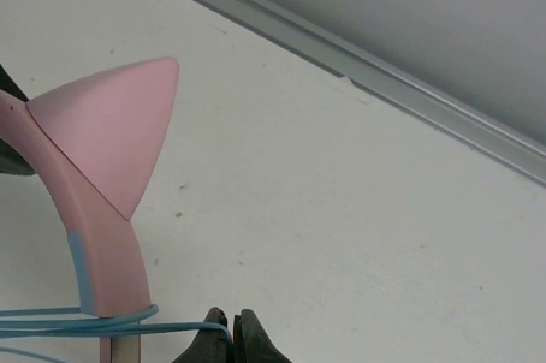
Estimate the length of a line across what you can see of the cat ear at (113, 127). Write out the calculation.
Physical size ≈ 4.4 cm
Edges: (74, 164), (177, 70)
Size in the image = √((177 − 74)² + (164 − 70)²) = 139 px
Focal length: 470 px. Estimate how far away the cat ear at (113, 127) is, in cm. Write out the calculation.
Depth = focal length × physical size / size in the image = 470 × 4.4 / 139 = 14.9 cm
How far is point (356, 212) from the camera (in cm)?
42.9
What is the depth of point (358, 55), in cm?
49.7
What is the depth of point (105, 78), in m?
0.140
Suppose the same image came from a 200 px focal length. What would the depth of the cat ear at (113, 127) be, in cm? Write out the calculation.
Depth = focal length × physical size / size in the image = 200 × 4.4 / 139 = 6.3 cm
